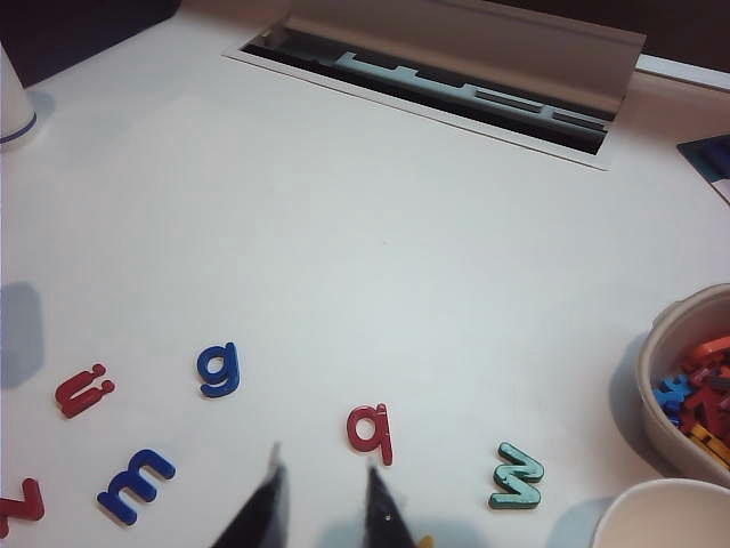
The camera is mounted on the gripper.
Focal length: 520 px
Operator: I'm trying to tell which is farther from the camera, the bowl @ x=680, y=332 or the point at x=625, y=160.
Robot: The point at x=625, y=160 is deeper.
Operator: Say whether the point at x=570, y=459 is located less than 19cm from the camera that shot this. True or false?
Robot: false
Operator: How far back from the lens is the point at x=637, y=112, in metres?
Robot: Its depth is about 0.455m.
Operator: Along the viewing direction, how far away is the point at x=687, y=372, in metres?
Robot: The point at x=687, y=372 sits about 0.288m away.
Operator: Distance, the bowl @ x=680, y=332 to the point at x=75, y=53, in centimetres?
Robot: That's roughly 59.9cm.
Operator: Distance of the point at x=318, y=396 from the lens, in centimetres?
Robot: It's roughly 29.7cm from the lens.
